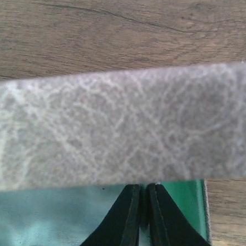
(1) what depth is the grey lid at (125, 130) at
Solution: 3.1cm
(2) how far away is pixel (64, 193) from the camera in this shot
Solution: 10.9cm
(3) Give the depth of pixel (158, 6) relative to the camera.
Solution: 11.8cm
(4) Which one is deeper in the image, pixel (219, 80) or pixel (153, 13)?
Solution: Pixel (153, 13)
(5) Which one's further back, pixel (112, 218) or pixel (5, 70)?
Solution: Pixel (5, 70)
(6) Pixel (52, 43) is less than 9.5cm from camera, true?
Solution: No
